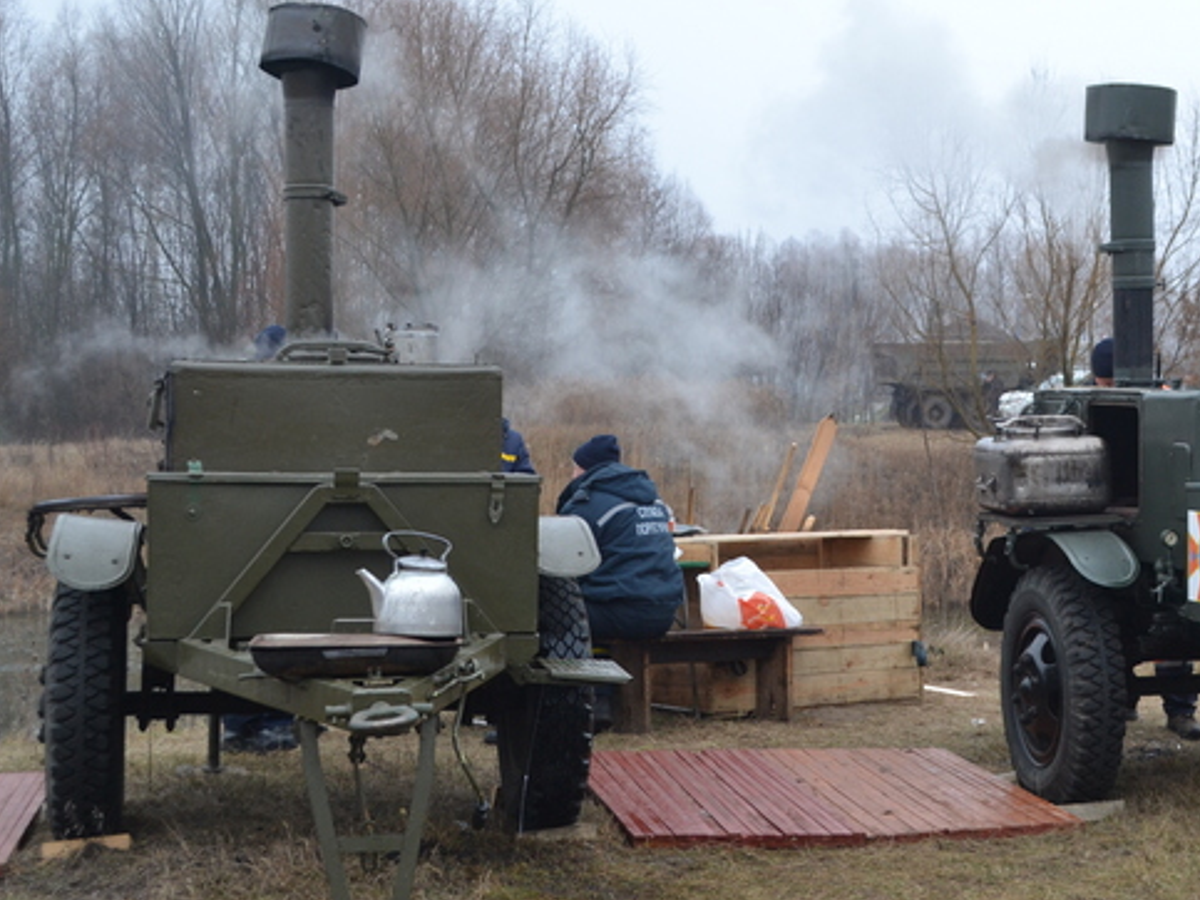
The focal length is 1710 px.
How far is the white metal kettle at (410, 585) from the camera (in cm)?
450.4
